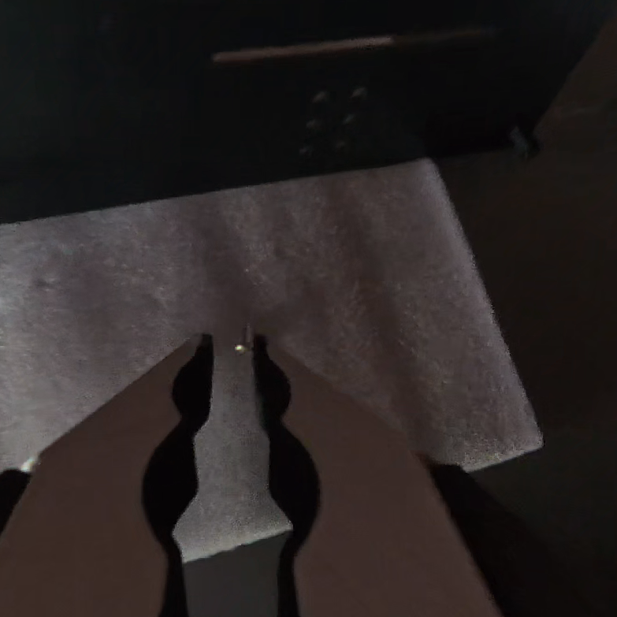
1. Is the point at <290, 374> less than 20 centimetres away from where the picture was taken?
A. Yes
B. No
A
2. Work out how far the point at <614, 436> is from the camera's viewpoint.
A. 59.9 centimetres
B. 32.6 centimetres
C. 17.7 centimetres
C
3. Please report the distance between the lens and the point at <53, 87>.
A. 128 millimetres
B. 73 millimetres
A
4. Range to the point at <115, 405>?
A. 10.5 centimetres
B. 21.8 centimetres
A
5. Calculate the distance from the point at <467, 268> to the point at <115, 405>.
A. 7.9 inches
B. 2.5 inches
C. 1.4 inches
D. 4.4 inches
D
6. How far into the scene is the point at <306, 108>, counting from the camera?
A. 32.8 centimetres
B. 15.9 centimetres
B
